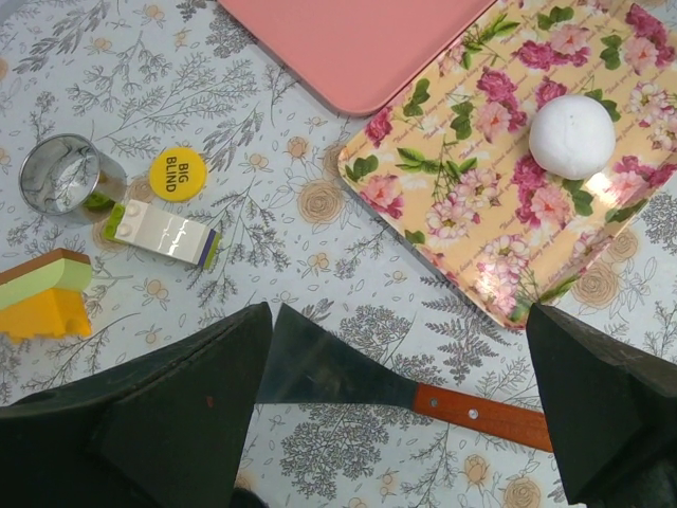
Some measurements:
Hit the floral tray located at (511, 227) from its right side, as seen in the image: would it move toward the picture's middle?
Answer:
Yes
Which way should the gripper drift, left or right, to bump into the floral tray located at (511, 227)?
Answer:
Right
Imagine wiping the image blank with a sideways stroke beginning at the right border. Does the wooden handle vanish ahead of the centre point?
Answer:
Yes
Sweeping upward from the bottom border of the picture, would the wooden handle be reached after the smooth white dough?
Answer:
No
